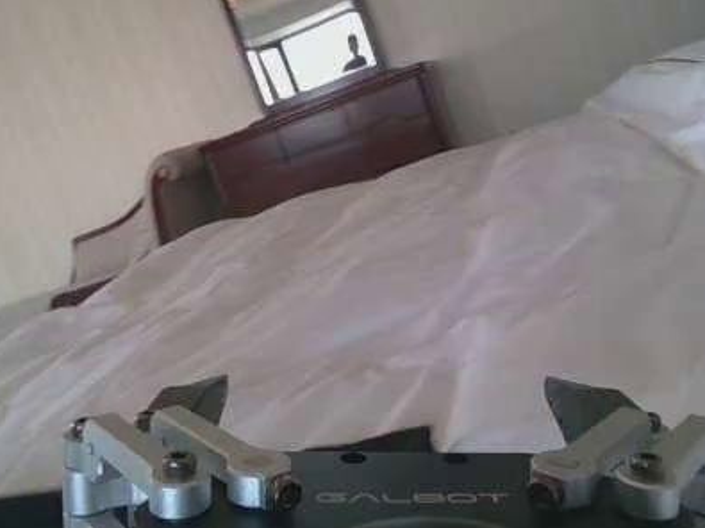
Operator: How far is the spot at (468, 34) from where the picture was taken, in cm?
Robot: 340.9
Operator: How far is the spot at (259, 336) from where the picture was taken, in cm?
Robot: 70.2
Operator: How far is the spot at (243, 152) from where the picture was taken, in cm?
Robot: 331.5
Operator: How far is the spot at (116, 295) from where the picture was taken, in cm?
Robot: 132.5
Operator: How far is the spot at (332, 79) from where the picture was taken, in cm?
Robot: 357.2
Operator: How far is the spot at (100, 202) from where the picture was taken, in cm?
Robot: 406.4
